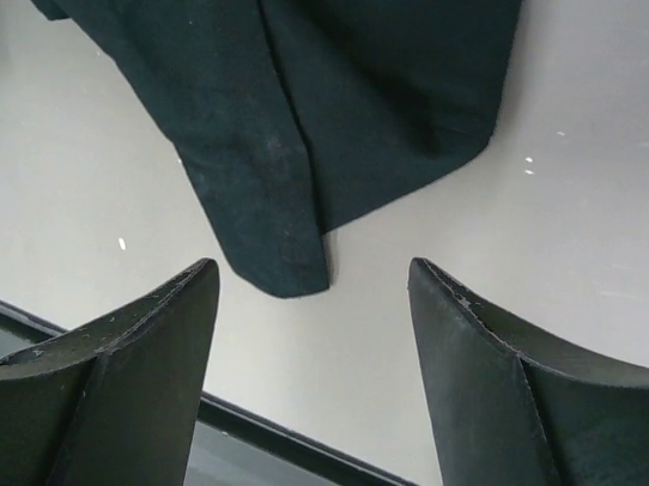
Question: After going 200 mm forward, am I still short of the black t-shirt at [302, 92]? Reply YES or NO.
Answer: NO

